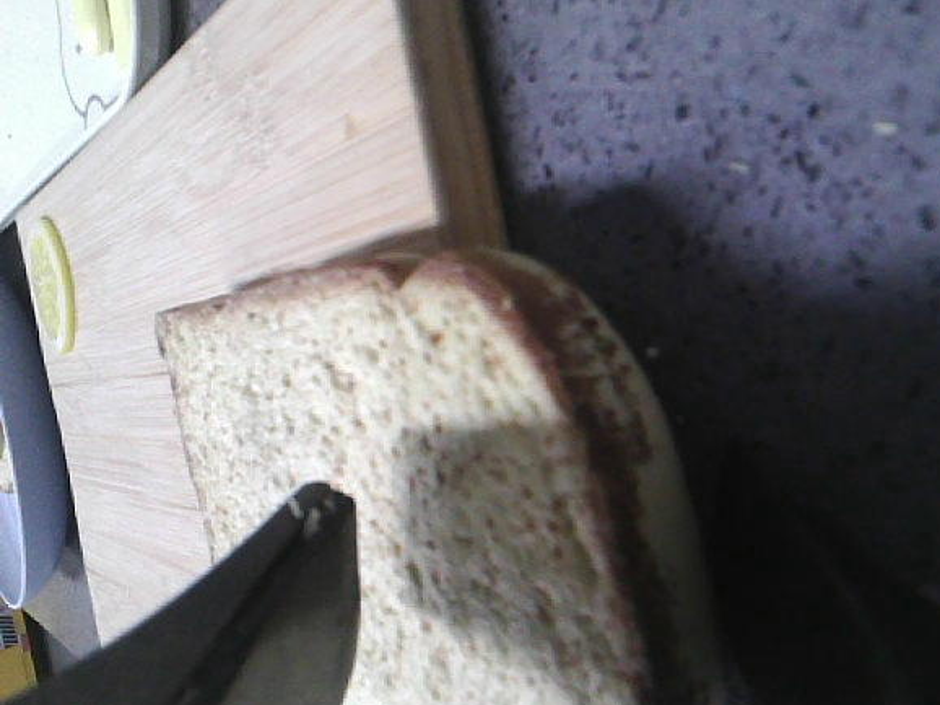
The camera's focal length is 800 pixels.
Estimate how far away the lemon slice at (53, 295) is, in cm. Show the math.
True size ≈ 5.5 cm
Edge pixels: (39, 221), (65, 352)
Size in the image = sqrt((65 - 39)^2 + (352 - 221)^2) = 134 px
Depth = focal length * true size / size in the image = 800 * 5.5 / 134 = 32.8 cm
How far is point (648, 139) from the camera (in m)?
0.13
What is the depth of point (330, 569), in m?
0.10
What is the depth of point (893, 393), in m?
0.11
